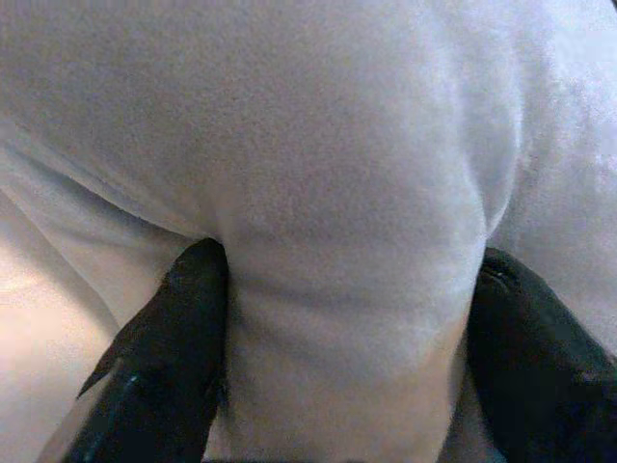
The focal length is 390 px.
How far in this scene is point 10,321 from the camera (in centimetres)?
12.9

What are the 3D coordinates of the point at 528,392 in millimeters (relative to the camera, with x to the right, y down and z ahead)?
(36, 26, 65)

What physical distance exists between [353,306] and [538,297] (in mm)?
32

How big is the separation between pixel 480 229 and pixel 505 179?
12 mm

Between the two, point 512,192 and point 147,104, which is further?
point 512,192

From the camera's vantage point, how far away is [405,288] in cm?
6.4

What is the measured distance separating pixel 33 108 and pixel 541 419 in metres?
0.098

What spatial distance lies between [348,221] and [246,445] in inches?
2.00

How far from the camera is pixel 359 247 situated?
6.4 centimetres

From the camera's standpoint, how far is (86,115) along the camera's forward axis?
0.212 ft

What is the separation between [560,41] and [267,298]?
0.075 m

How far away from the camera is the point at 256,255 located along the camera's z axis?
0.072 m

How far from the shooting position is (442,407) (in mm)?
73

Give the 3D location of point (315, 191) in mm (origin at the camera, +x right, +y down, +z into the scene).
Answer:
(0, -7, 62)

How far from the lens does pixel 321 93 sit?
0.190 ft

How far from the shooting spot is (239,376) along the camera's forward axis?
0.078 meters

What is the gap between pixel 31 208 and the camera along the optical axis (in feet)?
0.293

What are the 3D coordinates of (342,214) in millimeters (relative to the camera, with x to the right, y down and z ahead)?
(4, -3, 62)

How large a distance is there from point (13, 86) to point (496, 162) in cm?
8.2
